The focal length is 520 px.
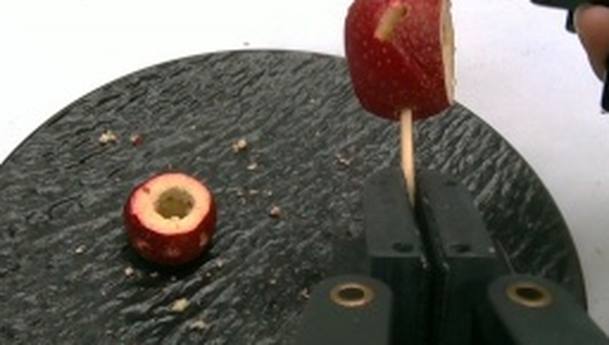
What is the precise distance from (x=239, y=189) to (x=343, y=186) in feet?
0.139

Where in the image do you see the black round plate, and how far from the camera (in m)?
(41,315), 0.158 m

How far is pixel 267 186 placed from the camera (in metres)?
0.211

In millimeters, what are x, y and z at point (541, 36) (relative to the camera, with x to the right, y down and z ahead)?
(160, -92, 336)

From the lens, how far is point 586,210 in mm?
229

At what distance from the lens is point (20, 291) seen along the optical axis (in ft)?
0.530

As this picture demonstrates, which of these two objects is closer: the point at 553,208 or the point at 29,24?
the point at 553,208

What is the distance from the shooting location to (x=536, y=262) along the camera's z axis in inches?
7.19

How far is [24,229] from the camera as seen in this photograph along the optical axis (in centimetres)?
17.6

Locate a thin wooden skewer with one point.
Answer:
[405,151]

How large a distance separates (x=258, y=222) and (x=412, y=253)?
0.417ft

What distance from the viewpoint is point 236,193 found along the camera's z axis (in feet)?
0.678

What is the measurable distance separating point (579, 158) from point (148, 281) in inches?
8.41

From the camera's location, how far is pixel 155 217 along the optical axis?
0.171 m

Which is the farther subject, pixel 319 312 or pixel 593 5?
pixel 593 5

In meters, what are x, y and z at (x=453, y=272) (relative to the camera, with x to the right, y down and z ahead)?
(0.022, 0.015, 0.073)

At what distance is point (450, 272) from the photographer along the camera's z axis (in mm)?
73

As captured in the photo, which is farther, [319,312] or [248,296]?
[248,296]
